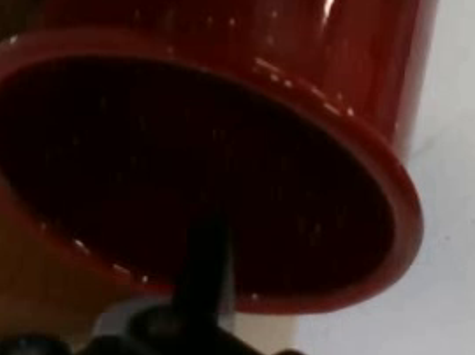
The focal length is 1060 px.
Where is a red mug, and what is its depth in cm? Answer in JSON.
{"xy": [222, 55], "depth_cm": 18.9}
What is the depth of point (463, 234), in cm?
31.6
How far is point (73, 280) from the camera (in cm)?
29.1
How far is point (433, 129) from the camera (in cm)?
33.4
